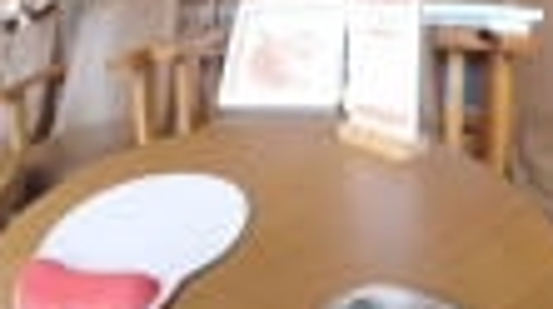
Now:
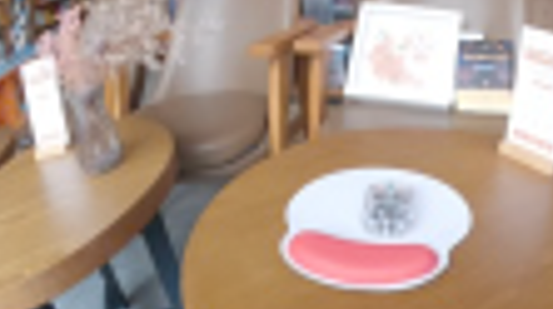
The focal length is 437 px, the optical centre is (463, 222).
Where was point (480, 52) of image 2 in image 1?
hidden
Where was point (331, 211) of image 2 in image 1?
[87, 234]
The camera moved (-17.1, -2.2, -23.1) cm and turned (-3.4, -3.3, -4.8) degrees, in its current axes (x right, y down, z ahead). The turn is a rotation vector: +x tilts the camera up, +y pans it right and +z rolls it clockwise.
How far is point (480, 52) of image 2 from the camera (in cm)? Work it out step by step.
Match in image 1: hidden, so can't triangulate
Estimated depth ≈ 116.3 cm
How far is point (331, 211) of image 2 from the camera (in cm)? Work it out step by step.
Match in image 1: (87, 234)
Lens distortion: too large to triangulate
Estimated depth ≈ 54.6 cm
